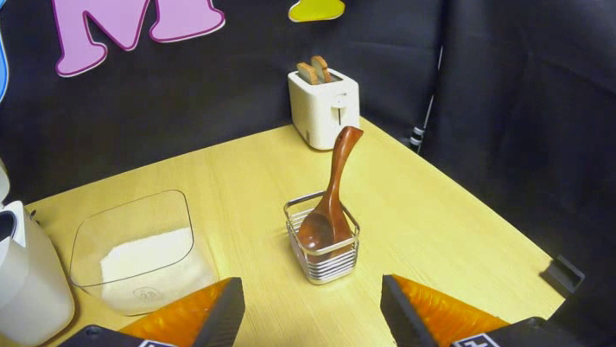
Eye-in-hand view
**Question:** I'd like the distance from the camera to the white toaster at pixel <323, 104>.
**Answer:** 56.3 centimeters

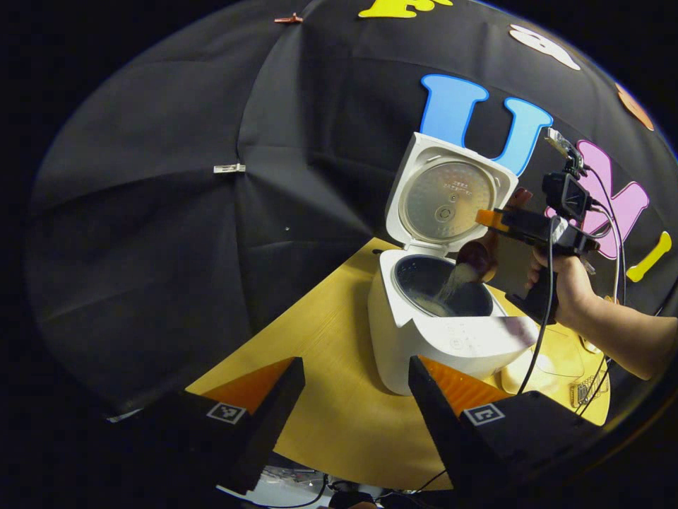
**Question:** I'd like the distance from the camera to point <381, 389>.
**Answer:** 30.0 centimeters

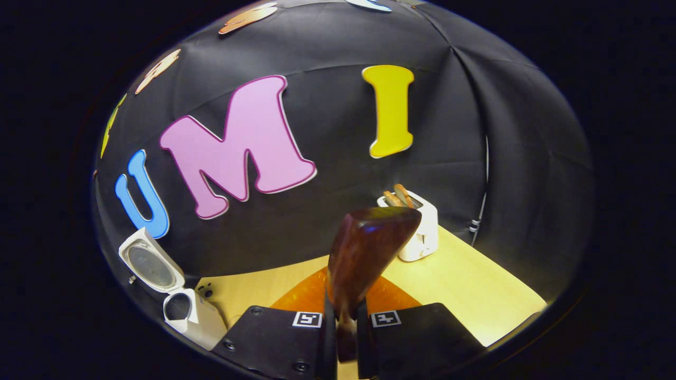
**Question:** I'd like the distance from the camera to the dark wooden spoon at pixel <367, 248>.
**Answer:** 6.1 centimeters

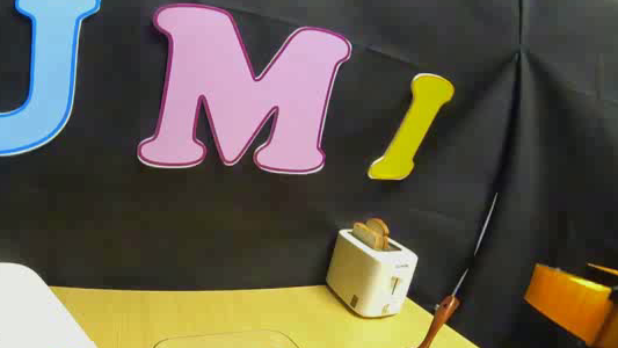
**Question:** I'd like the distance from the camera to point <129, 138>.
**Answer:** 53.6 centimeters

